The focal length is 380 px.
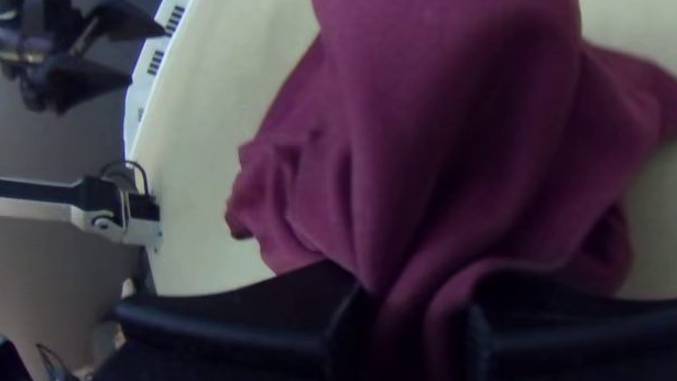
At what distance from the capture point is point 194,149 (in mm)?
480

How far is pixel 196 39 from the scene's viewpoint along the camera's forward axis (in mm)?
568

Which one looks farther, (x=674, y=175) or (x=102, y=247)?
(x=102, y=247)

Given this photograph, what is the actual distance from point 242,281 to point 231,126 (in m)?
0.17

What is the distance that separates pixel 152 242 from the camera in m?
0.58

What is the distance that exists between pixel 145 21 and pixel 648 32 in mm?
398

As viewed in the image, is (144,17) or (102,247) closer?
(144,17)

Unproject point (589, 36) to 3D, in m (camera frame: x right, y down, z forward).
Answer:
(0.121, -0.075, 0.144)

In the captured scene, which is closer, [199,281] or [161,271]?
[199,281]

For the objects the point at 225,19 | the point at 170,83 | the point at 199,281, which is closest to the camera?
the point at 199,281

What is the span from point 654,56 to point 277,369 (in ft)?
0.61

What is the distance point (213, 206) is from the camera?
0.41 meters

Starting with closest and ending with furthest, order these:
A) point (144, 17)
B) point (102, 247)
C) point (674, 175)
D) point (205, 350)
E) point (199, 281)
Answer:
point (205, 350) < point (674, 175) < point (144, 17) < point (199, 281) < point (102, 247)

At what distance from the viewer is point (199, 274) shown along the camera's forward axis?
1.409 ft

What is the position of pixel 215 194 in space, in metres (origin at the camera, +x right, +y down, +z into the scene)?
(-0.140, 0.007, 0.413)

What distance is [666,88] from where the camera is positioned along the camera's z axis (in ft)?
0.34

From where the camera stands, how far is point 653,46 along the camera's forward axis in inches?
4.71

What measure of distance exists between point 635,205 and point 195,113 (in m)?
0.51

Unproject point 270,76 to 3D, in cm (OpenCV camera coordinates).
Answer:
(-6.9, -10.8, 35.4)

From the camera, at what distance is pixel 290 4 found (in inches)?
13.84

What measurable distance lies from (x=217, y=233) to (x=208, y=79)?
216 millimetres

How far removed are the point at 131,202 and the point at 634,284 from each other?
2.084ft

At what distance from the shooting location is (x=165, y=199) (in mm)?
559
